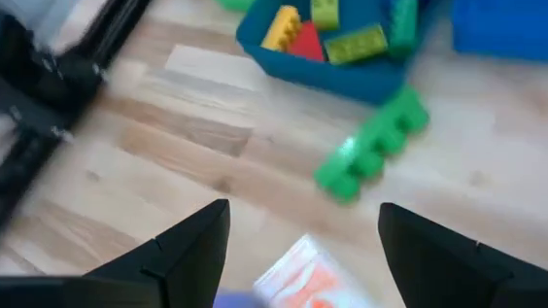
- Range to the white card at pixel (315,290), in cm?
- Roughly 26.8 centimetres.
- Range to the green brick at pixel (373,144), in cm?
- Roughly 29.5 centimetres.
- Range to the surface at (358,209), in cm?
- Roughly 30.1 centimetres.
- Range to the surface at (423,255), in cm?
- Roughly 7.9 centimetres.
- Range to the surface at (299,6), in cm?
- Roughly 41.7 centimetres.
